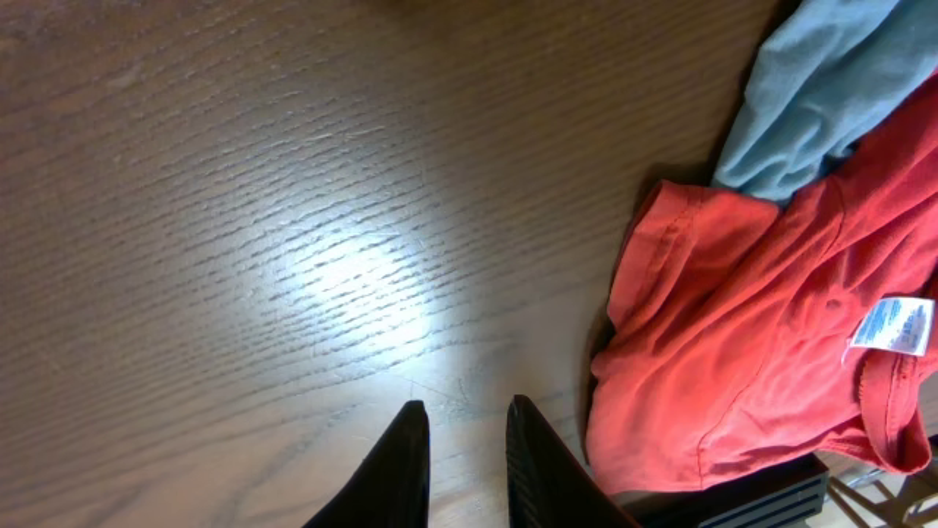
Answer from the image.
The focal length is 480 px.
You point straight at the light blue garment at (847, 56) after moving 152 mm right and 68 mm up.
The straight-line distance between the gripper tips and the red garment at (751, 283) is 172 mm.
Along where the gripper points, the separation between its tips and the light blue garment at (847, 56) is 134 mm.
